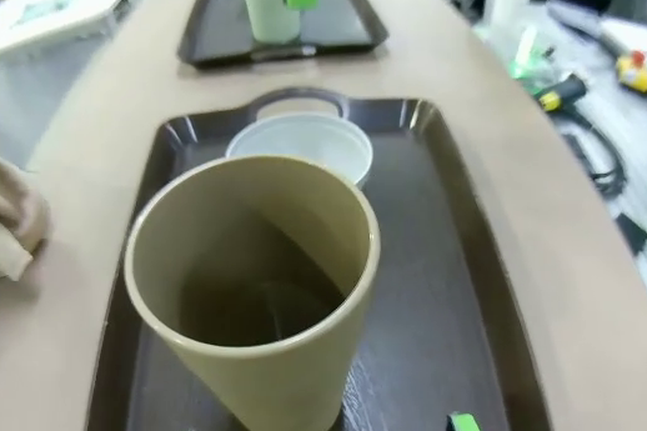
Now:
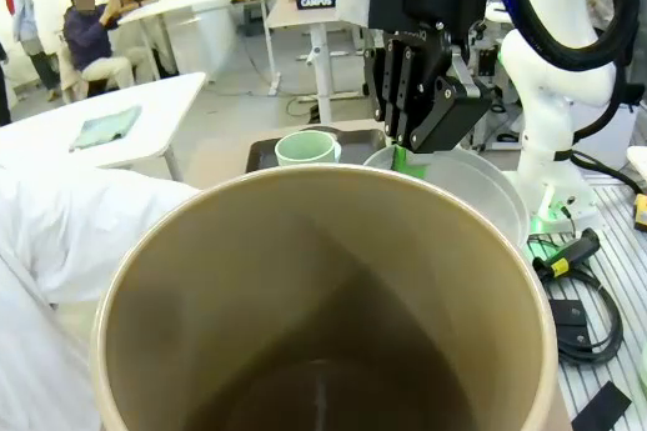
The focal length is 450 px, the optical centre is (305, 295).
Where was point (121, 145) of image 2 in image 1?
[64, 13]
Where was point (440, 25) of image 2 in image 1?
out of view
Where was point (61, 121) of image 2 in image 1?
[0, 12]
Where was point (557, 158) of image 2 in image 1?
[534, 1]
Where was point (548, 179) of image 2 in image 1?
[527, 22]
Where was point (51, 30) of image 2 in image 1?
out of view
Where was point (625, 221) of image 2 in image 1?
[608, 81]
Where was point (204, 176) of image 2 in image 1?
[148, 13]
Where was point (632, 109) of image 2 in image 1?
[600, 16]
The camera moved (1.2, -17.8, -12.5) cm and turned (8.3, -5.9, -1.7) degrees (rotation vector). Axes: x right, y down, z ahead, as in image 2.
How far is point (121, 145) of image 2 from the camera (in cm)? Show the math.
Same point in image 1: (64, 13)
Lens distortion: too large to triangulate
Estimated depth ~ 117.8 cm
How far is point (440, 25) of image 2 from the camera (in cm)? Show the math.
Same point in image 1: out of view, so can't triangulate
Estimated depth ~ 21.4 cm
